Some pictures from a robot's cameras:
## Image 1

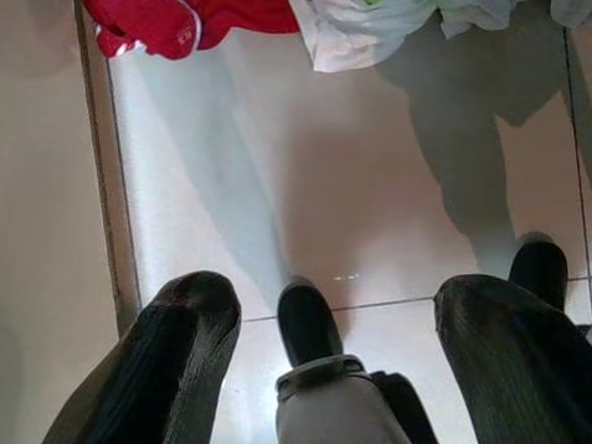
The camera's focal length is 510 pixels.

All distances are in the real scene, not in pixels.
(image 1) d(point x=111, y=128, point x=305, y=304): 0.315 m.
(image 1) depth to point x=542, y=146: 0.608 m.
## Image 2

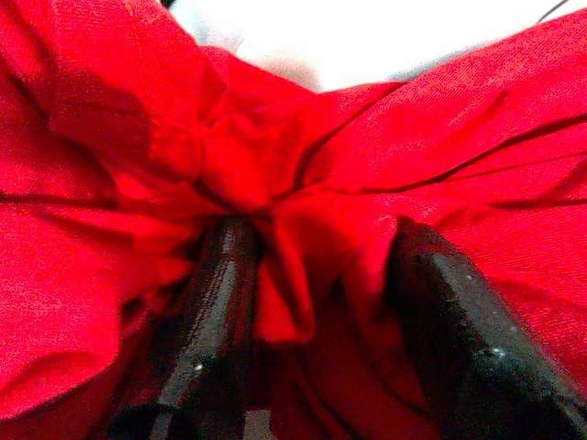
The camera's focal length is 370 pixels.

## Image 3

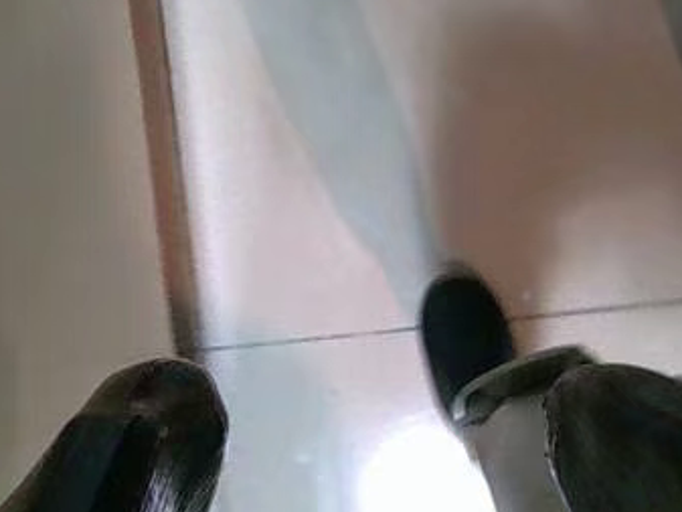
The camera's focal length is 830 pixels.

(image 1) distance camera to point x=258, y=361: 0.630 m.
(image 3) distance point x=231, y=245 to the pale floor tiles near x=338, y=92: 0.140 m.
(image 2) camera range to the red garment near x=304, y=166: 0.092 m.
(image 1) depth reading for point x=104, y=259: 0.573 m.
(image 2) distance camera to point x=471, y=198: 0.098 m.
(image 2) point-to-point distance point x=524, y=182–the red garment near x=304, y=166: 0.060 m.
